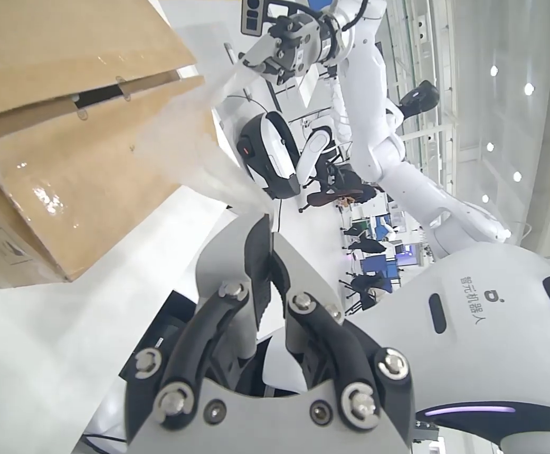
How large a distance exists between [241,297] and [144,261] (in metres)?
0.43

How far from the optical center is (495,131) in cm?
604.6

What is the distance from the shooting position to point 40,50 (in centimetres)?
18.5

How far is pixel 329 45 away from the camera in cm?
37.7

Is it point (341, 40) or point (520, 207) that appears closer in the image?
point (341, 40)

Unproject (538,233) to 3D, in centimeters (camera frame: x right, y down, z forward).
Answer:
(620.1, 14.9, 564.1)

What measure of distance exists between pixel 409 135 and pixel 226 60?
5933 mm

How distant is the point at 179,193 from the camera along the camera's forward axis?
0.56 m

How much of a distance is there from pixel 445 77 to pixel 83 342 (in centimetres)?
814.2

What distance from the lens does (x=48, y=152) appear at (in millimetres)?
178

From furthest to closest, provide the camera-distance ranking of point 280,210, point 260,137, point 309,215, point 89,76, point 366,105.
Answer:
point 309,215 → point 280,210 → point 260,137 → point 366,105 → point 89,76

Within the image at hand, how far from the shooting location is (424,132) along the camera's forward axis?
21.121ft

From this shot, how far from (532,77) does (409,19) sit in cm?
304.9

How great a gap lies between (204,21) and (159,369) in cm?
251.3

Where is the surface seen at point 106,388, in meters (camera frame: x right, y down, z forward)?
(-0.254, 0.242, 0.351)

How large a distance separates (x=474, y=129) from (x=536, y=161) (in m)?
1.60

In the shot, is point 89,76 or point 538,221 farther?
point 538,221

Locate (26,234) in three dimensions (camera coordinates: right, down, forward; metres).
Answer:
(-0.189, 0.005, 0.177)

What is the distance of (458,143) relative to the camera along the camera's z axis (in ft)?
21.45

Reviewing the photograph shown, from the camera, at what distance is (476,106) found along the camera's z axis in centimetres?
600.9

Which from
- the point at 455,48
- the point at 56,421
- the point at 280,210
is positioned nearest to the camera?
the point at 56,421

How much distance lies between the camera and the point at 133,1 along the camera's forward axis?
29.9cm

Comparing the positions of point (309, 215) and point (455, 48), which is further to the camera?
point (455, 48)
